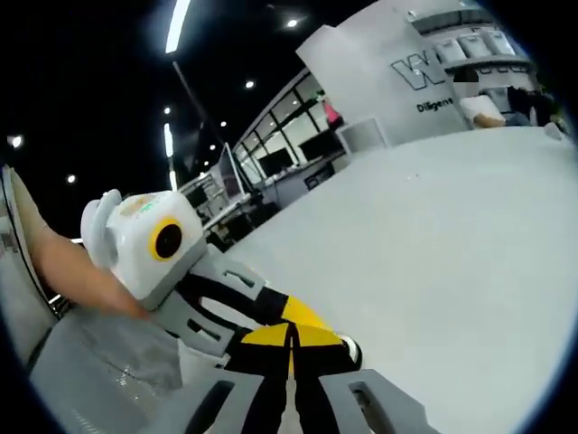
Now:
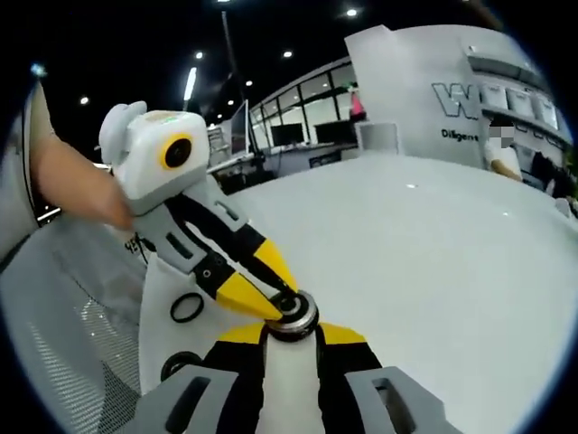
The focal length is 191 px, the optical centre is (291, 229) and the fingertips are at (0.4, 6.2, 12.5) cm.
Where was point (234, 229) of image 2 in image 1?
[253, 297]
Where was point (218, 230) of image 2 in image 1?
[236, 299]
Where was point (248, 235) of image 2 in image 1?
[270, 298]
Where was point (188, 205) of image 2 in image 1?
[199, 282]
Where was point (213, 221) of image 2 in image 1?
[229, 293]
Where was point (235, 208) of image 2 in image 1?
[247, 274]
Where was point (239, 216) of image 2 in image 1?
[254, 281]
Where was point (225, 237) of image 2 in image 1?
[246, 306]
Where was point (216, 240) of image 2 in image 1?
[238, 309]
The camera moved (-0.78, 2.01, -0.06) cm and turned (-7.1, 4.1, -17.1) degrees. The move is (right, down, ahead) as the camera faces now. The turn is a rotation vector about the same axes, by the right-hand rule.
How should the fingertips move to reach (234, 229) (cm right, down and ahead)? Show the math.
Same point in image 1: (253, 297)
Lens distortion: too large to triangulate
Depth by eye ≈ 14.2 cm
Right of the camera ≈ -4.4 cm
Down from the camera ≈ -0.1 cm
Offset = (right, down, depth) - fingertips = (-4.4, -0.1, 14.2) - (0.4, 6.2, 12.5) = (-4.8, -6.3, 1.7) cm
Between the fingers? no
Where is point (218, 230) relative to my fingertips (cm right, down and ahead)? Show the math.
Same point in image 1: (236, 299)
Lens distortion: too large to triangulate
Depth by eye ≈ 14.7 cm
Right of the camera ≈ -5.9 cm
Down from the camera ≈ 0.0 cm
Offset = (right, down, depth) - fingertips = (-5.9, 0.0, 14.7) - (0.4, 6.2, 12.5) = (-6.3, -6.2, 2.2) cm
Between the fingers? no
